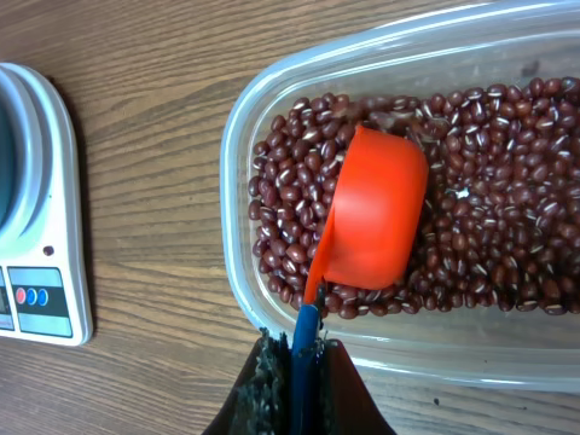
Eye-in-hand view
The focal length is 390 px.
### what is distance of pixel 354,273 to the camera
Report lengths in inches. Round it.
It's about 5 in away.

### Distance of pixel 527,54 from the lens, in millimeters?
About 167 mm from the camera.

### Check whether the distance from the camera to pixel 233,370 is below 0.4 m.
Yes.

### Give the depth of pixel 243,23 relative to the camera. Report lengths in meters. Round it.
Pixel 243,23 sits about 0.24 m away.

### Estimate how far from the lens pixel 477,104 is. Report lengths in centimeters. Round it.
That's 15 cm.

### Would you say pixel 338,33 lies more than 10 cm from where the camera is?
Yes.

